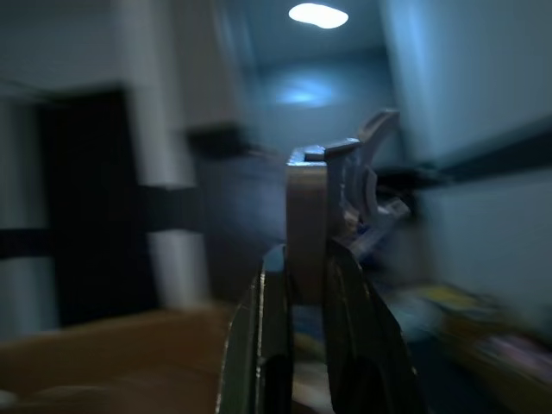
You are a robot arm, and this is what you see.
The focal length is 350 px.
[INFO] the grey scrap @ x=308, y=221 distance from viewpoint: 9.1 centimetres
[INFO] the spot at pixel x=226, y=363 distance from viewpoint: 6.8 centimetres
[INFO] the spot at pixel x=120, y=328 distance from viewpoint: 85.7 centimetres
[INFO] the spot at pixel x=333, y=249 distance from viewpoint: 9.4 centimetres
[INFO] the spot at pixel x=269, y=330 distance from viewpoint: 7.1 centimetres
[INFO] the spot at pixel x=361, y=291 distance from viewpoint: 7.9 centimetres
